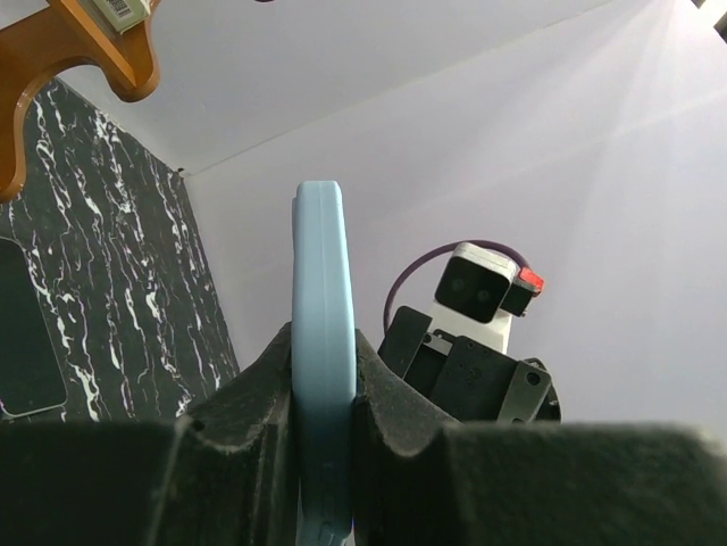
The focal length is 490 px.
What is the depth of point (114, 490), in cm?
3.1
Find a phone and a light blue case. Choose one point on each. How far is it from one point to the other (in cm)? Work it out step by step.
Phone: pixel (21, 378), depth ≈ 36.0 cm
Light blue case: pixel (322, 327), depth ≈ 10.2 cm
Gap in the image plane ≈ 23.7 cm
Depth gap = 36.0 - 10.2 = 25.8 cm
Total distance = sqrt(gap in the image plane^2 + depth gap^2) = sqrt(23.7^2 + 25.8^2) = 35.0 cm
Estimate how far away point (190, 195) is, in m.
0.924
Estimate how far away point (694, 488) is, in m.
0.031
